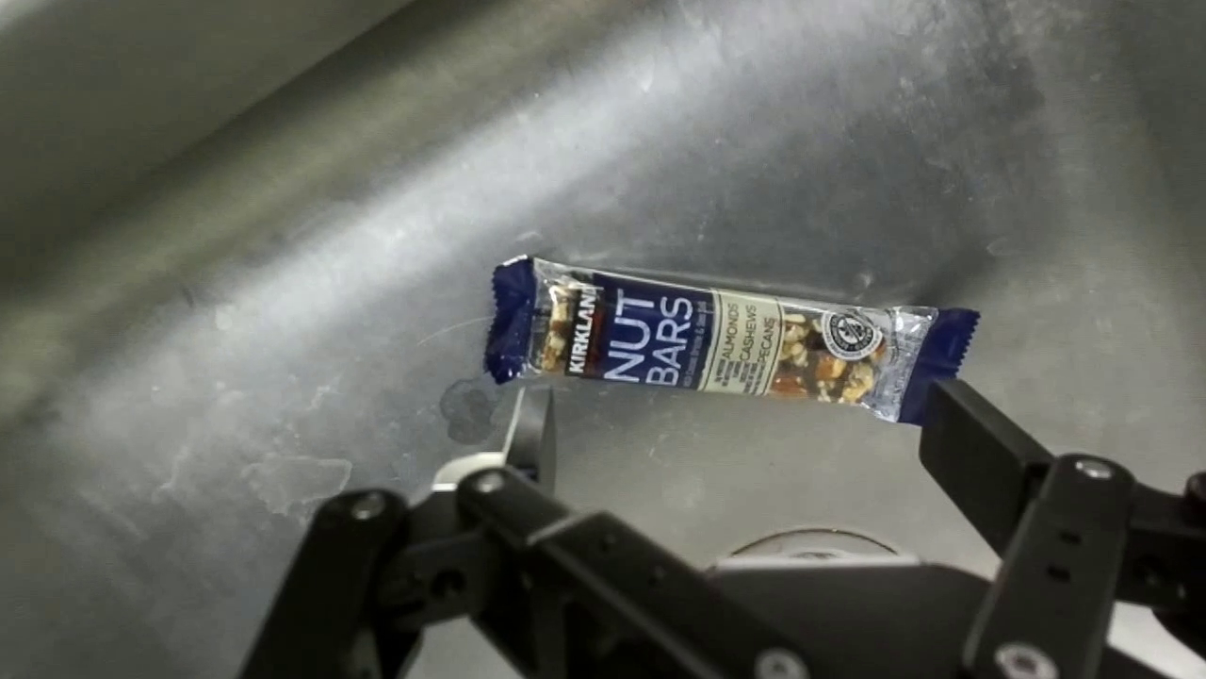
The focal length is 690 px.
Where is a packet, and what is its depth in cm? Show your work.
Location: (596, 323)
Edge pixels: (494, 317), (960, 364)
Apparent span = √((960 - 494)² + (364 - 317)²) = 468 px
Real span ≈ 16.1 cm
Distance = focal length · real span / apparent span = 690 · 16.1 / 468 = 23.7 cm
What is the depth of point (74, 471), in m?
0.23
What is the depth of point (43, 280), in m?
0.21
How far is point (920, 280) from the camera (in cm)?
24.1
